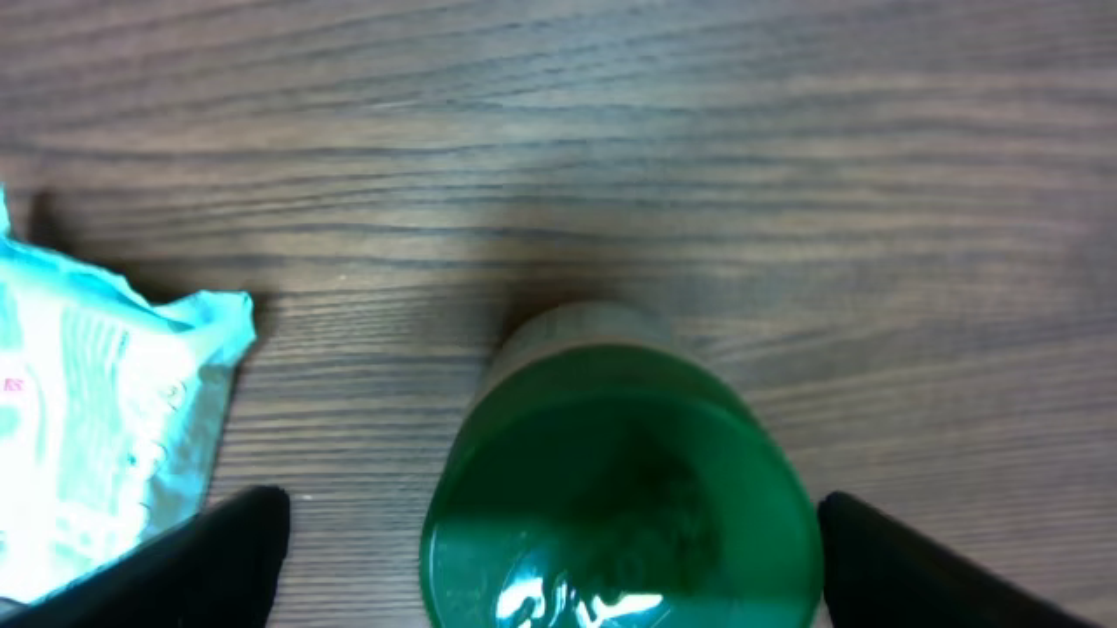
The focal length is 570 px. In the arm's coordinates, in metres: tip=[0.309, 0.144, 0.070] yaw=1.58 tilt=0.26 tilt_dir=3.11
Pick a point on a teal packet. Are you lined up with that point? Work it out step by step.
Teal packet: pixel (117, 363)
Where the gripper would land: (552, 519)
Error right in the picture ≈ -0.110 m
Error up in the picture ≈ 0.013 m
Picture right, in the arm's axes = (cos(yaw), sin(yaw)) = (cos(1.58), sin(1.58)) = (-0.009, 1.000)
Picture up, in the arm's axes = (-sin(yaw), cos(yaw)) = (-1.000, -0.009)
Move = error right · picture right + error up · picture up = -0.110 · (-0.009, 1.000) + 0.013 · (-1.000, -0.009) = (-0.012, -0.110) m
Target = tip + move = (0.309, 0.144) + (-0.012, -0.110) = (0.297, 0.034) m
Distance to move = √((-0.012)² + (-0.110)²) = 0.111 m
Lined up (within 0.02 m)? 0.111 ≥ 0.02, so no
